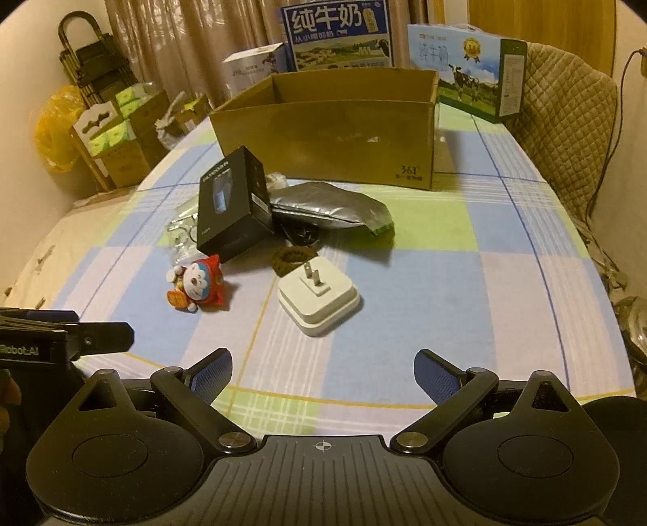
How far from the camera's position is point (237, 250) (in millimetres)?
329

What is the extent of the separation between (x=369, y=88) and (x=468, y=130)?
21.6 cm

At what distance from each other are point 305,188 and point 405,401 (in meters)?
0.26

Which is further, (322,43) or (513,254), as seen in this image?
(322,43)

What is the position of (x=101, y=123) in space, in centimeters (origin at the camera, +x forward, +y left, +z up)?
(113.6, 119.9, 84.5)

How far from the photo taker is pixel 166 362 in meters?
0.27

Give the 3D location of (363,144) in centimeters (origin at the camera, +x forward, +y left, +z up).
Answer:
(36.7, -5.2, 17.8)

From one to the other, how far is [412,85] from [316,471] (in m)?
0.57

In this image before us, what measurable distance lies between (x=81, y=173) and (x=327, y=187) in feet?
5.42

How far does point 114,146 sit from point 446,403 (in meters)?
1.47

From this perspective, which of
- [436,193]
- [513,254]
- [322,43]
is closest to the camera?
[513,254]

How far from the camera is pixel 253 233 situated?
0.31m

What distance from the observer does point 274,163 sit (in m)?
0.44

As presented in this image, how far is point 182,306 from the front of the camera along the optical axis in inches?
12.04

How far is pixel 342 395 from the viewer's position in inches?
9.12

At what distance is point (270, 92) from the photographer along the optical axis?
522 mm

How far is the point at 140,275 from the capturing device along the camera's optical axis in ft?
1.21

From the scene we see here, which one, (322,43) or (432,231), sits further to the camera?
(322,43)

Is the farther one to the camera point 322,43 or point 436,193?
point 322,43

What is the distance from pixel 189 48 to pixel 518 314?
1.99m

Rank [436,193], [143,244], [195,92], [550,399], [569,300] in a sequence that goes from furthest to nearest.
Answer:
[195,92]
[143,244]
[436,193]
[569,300]
[550,399]

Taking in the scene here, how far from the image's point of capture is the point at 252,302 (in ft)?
1.01

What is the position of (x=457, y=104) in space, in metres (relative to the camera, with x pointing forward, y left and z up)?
(0.576, -0.313, 0.411)
